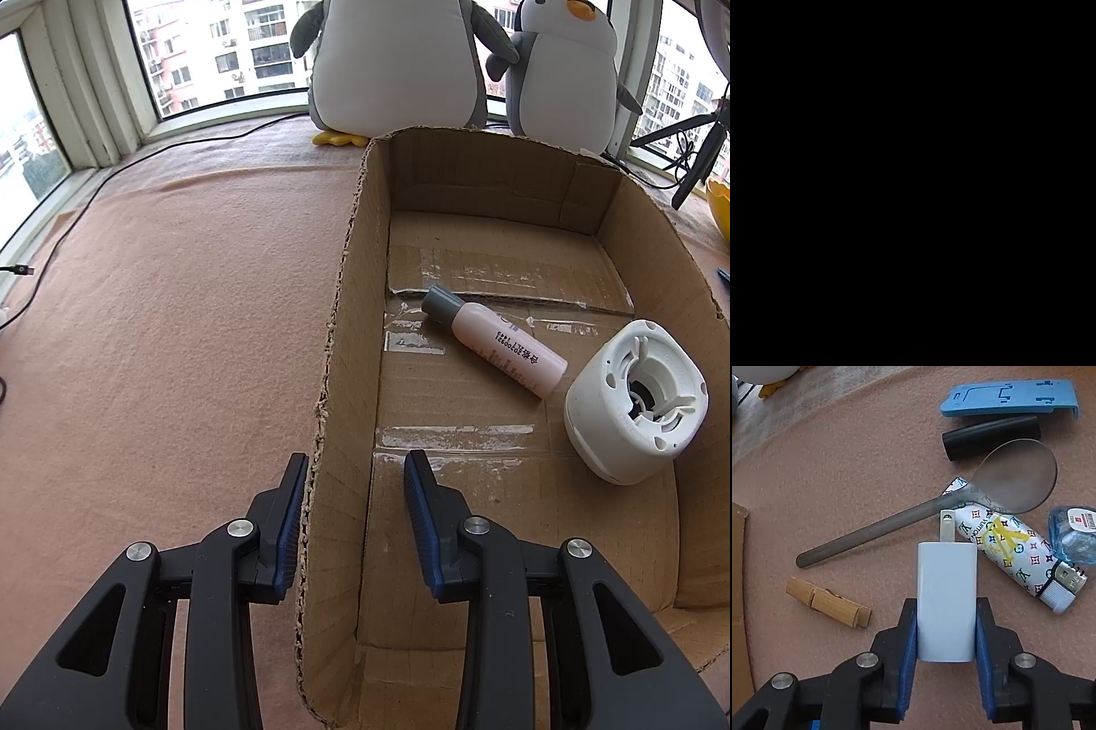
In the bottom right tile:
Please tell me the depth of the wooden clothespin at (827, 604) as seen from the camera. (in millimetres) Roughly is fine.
143 mm
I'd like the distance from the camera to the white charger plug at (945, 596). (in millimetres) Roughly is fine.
102 mm
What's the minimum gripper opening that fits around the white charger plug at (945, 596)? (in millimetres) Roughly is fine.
22 mm
